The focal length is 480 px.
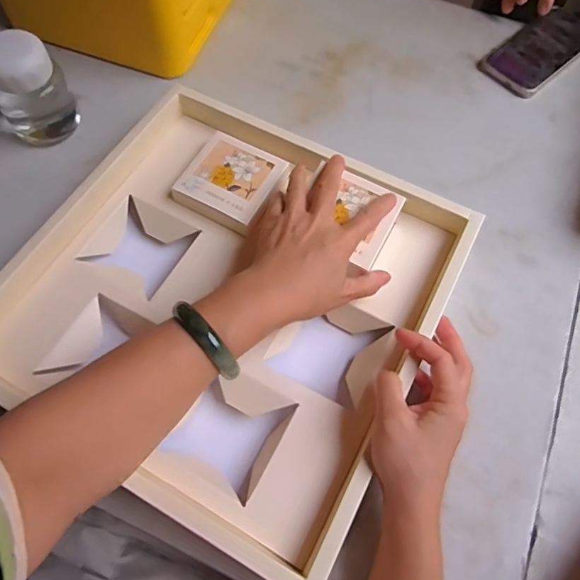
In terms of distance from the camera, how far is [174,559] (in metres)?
0.51

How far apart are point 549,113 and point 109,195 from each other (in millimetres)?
518

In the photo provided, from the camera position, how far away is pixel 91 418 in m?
0.30

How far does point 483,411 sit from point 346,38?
493mm

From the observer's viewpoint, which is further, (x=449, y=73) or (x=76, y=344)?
(x=449, y=73)

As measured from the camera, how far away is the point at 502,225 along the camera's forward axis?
51.1 cm

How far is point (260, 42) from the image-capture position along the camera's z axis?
0.63 meters

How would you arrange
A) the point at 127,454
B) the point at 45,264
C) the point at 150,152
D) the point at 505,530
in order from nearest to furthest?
the point at 127,454 → the point at 505,530 → the point at 45,264 → the point at 150,152

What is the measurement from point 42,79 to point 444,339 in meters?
0.46

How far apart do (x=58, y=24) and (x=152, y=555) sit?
1.997 ft

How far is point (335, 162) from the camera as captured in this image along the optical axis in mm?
436

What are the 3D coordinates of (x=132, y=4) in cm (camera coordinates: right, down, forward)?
(-17.6, -31.9, 52.7)

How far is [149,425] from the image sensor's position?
0.31 metres

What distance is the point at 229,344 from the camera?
13.53 inches

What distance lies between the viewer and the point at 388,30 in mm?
633

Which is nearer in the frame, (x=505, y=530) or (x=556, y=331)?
(x=505, y=530)

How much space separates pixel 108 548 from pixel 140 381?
0.29 m

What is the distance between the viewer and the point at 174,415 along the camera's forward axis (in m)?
0.33

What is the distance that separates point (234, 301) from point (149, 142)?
0.811 feet

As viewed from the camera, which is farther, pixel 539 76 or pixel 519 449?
pixel 539 76

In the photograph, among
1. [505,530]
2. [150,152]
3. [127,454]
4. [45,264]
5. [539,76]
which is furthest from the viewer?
[539,76]

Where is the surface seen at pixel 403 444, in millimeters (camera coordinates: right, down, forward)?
(78, 106, 334)

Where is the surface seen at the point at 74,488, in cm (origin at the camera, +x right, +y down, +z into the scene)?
(-13.0, 12.0, 29.3)
